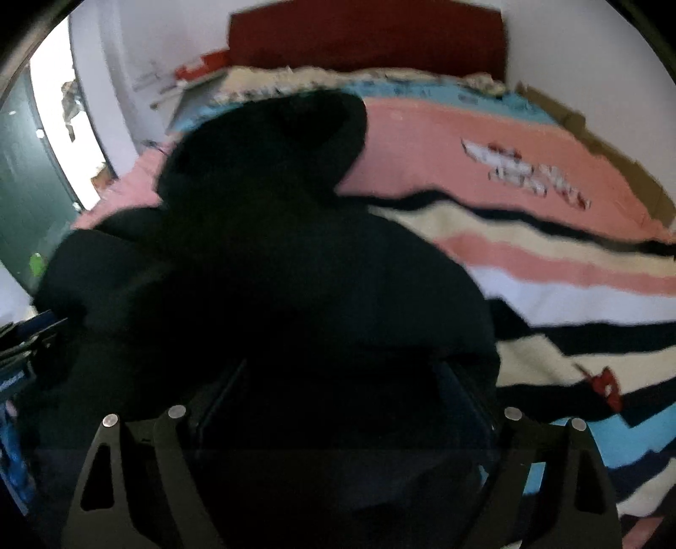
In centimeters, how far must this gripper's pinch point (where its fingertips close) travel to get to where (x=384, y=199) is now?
25.3

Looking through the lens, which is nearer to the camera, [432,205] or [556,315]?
[556,315]

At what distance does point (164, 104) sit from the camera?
83.9 cm

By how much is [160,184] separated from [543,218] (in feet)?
1.767

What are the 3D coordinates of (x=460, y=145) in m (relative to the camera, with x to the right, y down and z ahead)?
(0.240, -0.291, 0.439)

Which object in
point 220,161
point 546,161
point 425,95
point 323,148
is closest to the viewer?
point 323,148

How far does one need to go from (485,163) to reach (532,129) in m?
0.432

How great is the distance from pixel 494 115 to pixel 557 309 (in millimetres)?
751

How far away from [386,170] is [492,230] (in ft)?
0.621

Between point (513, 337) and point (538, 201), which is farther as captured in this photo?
point (538, 201)

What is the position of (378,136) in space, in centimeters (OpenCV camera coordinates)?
(7.1, -30.8, 46.4)

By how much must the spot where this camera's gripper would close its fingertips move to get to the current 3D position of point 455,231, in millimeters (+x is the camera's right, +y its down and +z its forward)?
(121, -97, 132)

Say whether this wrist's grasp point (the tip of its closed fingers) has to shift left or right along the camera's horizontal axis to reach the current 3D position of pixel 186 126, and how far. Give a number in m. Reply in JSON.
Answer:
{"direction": "left", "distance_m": 0.639}

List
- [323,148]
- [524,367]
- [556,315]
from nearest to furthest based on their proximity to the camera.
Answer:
[524,367] → [556,315] → [323,148]

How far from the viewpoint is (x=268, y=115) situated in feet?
1.111

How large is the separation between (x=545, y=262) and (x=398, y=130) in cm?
41.4

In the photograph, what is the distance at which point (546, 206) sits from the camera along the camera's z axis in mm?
307

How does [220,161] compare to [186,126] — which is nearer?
[220,161]

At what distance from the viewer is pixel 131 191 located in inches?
16.68

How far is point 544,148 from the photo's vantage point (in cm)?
44.9

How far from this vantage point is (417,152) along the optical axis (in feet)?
1.350

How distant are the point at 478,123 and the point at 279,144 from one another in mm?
557

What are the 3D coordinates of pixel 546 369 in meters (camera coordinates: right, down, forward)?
(0.155, 0.062, 0.147)

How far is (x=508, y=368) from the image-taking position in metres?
0.159

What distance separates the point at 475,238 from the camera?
255mm

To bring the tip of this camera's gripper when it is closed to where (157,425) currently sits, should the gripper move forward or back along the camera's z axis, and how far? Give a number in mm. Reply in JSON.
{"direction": "back", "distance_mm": 69}

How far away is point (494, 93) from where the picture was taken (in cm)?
72.0
